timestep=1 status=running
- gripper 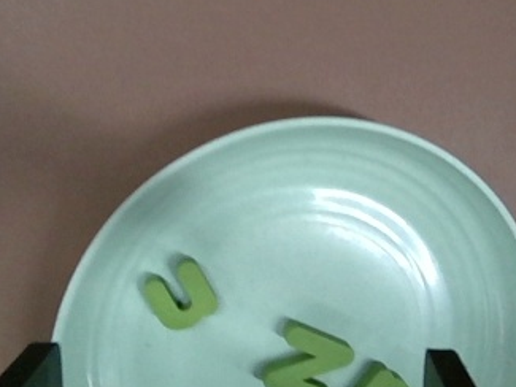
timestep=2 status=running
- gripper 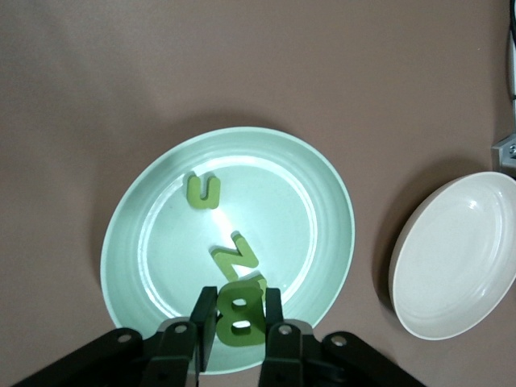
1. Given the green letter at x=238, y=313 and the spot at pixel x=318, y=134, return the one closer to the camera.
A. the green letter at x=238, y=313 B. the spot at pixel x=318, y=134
A
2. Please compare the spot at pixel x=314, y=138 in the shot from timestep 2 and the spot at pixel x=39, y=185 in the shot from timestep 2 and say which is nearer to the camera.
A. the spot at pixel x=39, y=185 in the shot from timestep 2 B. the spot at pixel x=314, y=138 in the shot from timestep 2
A
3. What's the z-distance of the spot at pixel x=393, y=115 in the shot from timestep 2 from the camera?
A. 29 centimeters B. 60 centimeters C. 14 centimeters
A
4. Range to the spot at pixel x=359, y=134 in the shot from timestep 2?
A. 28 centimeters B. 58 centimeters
A
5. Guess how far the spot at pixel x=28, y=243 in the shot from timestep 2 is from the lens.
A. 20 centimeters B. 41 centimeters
A
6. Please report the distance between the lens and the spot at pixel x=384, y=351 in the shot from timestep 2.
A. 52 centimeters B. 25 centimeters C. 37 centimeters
C
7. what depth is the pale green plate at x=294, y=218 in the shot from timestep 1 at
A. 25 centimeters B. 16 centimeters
A
